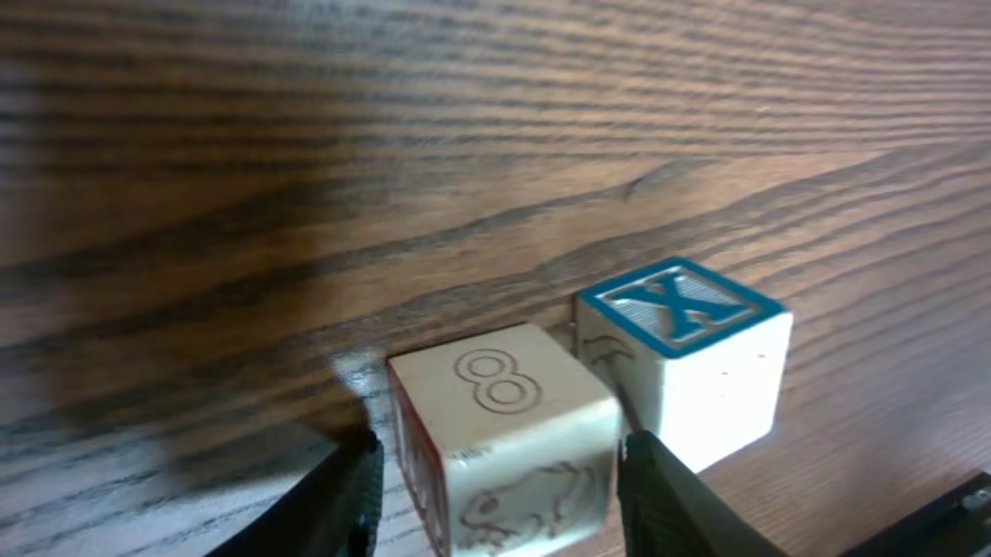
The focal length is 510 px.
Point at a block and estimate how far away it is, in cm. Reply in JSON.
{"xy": [683, 333], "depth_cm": 9.1}
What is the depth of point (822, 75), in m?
0.12
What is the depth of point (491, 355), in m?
0.09
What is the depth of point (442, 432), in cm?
7.4
